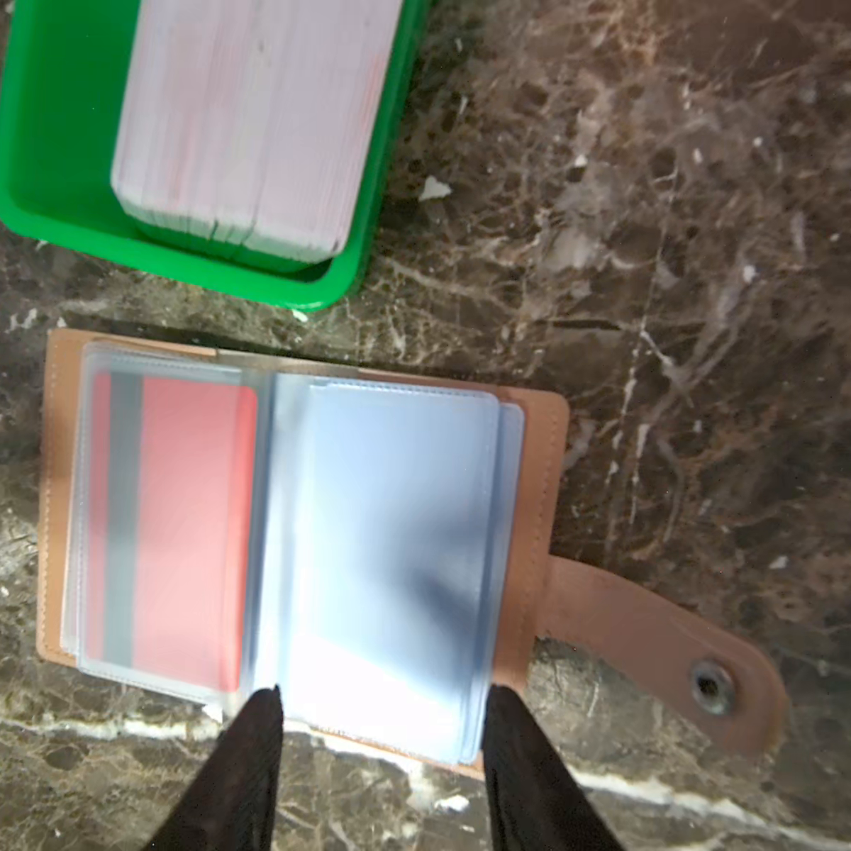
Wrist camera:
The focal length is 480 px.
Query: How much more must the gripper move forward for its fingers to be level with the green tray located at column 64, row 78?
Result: 75 mm in the pointing direction.
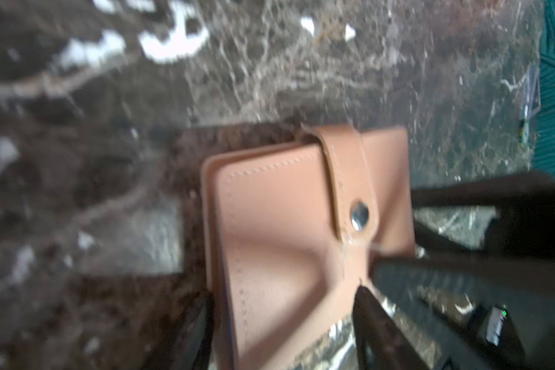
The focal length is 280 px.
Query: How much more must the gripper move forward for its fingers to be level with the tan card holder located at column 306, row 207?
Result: 8 mm in the pointing direction.
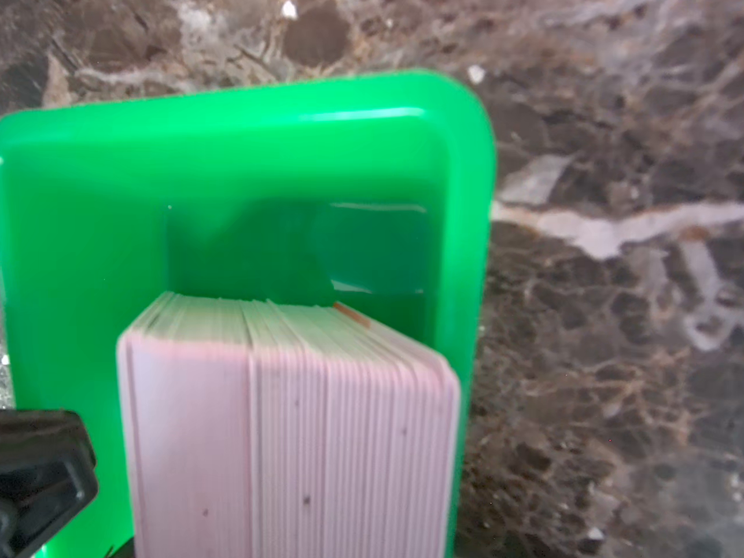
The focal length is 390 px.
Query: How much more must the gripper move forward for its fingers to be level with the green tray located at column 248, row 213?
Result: 43 mm in the pointing direction.
